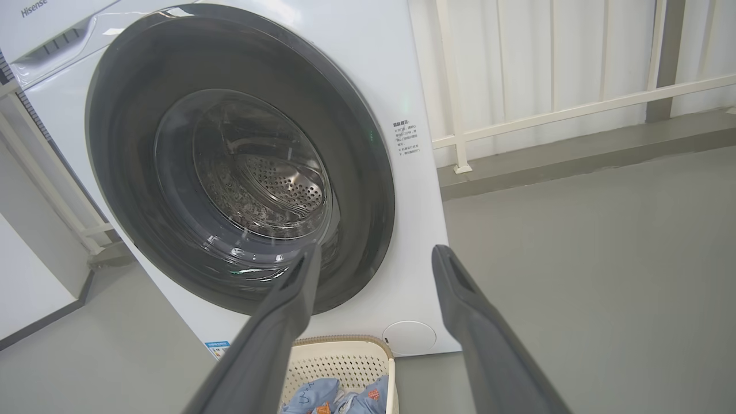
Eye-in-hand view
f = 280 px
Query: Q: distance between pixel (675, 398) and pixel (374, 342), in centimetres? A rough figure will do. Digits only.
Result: 51
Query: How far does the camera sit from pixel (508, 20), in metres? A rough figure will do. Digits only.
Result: 1.08
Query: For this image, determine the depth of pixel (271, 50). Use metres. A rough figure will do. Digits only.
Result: 0.31
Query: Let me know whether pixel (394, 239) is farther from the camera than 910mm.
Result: No
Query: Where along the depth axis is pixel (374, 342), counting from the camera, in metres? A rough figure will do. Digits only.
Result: 0.54
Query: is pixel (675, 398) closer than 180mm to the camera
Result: No
